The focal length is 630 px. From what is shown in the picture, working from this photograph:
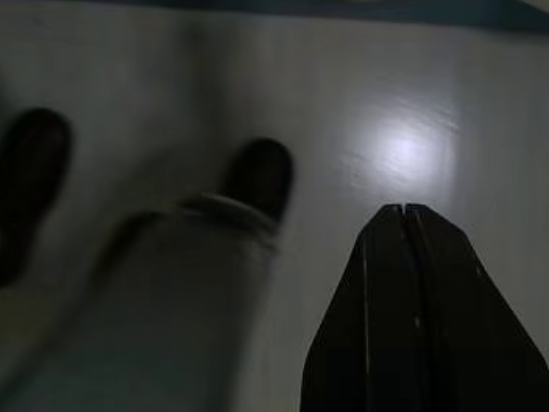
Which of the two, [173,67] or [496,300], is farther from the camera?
[173,67]

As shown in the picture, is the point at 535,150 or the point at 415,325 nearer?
the point at 415,325

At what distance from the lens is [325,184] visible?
65.1 centimetres

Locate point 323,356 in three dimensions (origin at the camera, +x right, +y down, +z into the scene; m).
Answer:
(0.006, 0.018, 0.078)

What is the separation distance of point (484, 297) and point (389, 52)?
0.579 meters

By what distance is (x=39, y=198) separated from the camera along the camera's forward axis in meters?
0.650

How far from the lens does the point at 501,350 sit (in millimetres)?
73

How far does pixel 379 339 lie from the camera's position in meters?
0.075

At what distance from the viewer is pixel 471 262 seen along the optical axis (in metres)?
0.086

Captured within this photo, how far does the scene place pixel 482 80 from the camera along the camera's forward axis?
628mm

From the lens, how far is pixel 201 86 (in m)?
0.633

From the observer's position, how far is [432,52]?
2.052ft

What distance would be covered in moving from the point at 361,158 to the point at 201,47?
0.637ft

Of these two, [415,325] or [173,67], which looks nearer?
[415,325]

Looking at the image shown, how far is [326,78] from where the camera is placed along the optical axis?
24.84 inches

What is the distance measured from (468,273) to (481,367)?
1.6 cm

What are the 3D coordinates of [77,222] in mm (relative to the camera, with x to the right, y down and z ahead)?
(-196, 15, 670)

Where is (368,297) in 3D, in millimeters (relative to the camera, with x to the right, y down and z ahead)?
(12, 12, 81)

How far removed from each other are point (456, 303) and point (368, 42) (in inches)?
22.84
